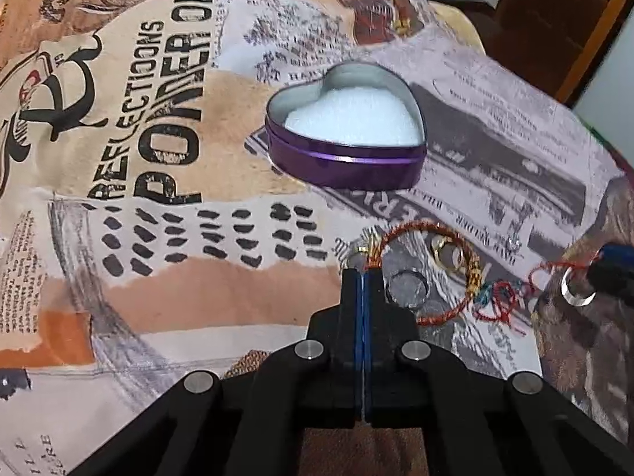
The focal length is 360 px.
How far from the camera would you say the heart-shaped jewelry box seen at (319, 162) is?
Looks like 0.201 meters.
So how far away from us is the newspaper-print blanket seen at (126, 240) in this picture?
Maybe 0.139 meters.
How wide should I open the fingers to get around the heart-shaped jewelry box seen at (319, 162)?
That'd be about 0.095 meters.
